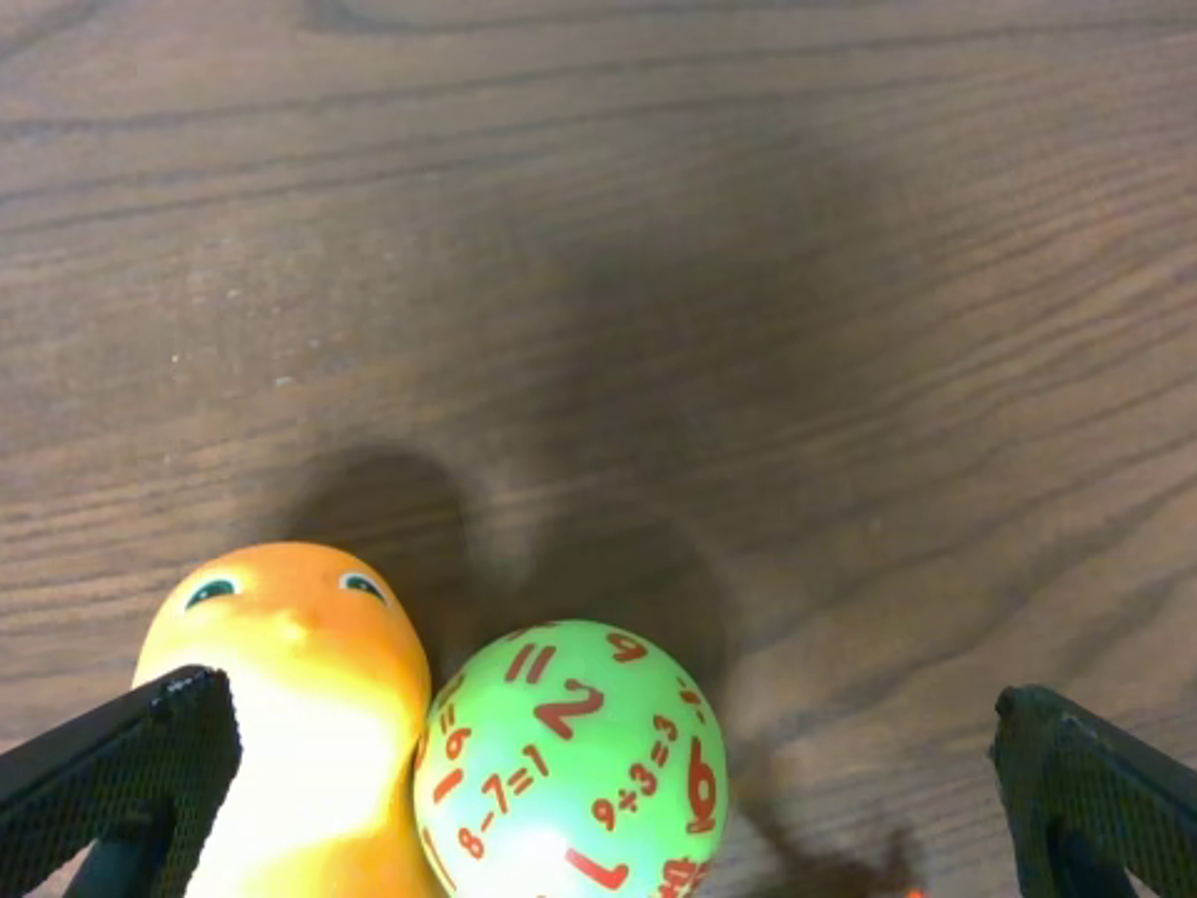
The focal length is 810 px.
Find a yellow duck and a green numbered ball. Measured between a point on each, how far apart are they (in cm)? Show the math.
Yellow duck: pixel (285, 614), depth ≈ 15.6 cm
Green numbered ball: pixel (569, 786), depth ≈ 14.4 cm
Gap across the image ≈ 6.2 cm
Depth gap = 15.6 - 14.4 = 1.2 cm
Distance = √(gap across the image² + depth gap²) = √(6.2² + 1.2²) = 6.3 cm
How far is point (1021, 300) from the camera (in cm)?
23.6
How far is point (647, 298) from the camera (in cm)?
23.8
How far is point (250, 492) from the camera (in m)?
0.225
